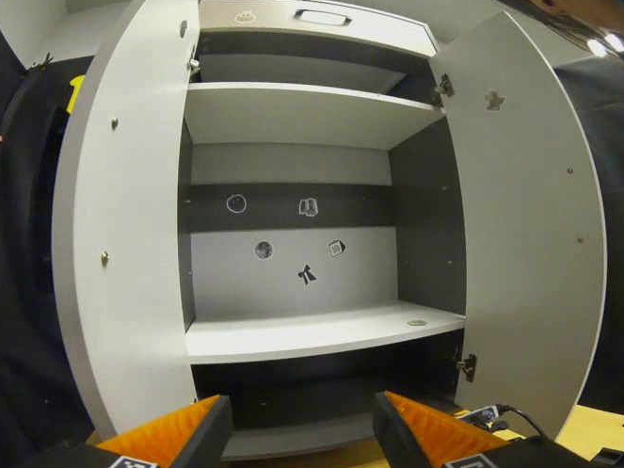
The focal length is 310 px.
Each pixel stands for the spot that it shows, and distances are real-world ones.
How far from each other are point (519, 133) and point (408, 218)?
377 mm

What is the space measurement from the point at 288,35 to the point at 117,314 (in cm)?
59.1

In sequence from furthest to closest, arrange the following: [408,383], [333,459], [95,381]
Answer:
[408,383]
[333,459]
[95,381]

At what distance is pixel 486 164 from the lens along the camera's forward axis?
40.8cm

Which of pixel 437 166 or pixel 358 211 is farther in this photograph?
pixel 358 211

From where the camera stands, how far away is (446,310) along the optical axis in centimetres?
52.7

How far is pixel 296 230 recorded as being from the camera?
680mm

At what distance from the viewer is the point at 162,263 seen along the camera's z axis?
28.5 cm

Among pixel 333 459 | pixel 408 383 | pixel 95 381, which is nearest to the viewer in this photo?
pixel 95 381

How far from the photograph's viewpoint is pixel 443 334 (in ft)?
1.694

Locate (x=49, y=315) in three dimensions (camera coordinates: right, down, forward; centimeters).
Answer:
(-73.4, 23.8, 57.0)

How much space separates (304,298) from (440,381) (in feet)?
1.202

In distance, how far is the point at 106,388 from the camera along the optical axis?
11.8cm

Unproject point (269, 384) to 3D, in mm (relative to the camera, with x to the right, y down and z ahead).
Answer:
(-93, 379, 587)

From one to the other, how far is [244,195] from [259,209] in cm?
5.0

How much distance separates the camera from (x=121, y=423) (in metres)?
0.120

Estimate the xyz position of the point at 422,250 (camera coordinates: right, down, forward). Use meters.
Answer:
(0.238, 0.036, 0.620)

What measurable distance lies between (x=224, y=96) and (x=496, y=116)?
435 mm

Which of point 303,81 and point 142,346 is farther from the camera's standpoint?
point 303,81

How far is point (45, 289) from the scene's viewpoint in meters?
0.576

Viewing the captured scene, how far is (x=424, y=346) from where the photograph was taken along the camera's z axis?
1.886 feet

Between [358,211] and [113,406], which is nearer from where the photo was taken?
[113,406]

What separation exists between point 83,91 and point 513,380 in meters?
0.580
